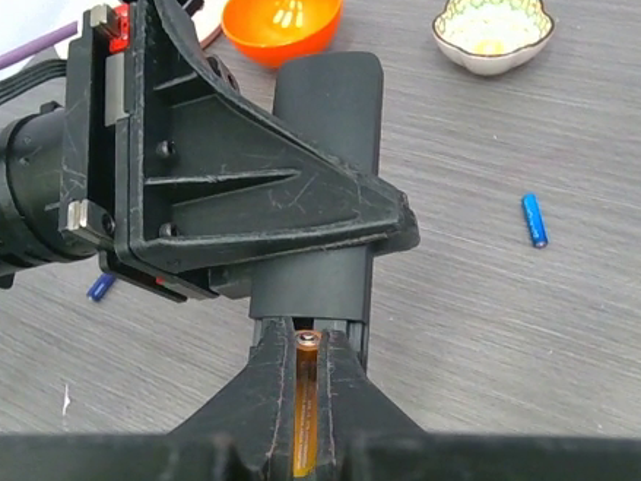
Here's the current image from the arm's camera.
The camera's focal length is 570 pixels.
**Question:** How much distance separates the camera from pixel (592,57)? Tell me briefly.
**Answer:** About 0.502 m from the camera.

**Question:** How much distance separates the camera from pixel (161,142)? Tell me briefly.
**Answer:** About 0.192 m from the camera.

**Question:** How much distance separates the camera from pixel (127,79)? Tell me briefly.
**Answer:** About 0.196 m from the camera.

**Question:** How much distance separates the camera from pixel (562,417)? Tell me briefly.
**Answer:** About 0.341 m from the camera.

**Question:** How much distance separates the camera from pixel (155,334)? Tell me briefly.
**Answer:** About 0.424 m from the camera.

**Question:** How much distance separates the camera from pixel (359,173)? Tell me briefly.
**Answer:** About 0.176 m from the camera.

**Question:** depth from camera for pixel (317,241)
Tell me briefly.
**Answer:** I'd say 0.174 m.

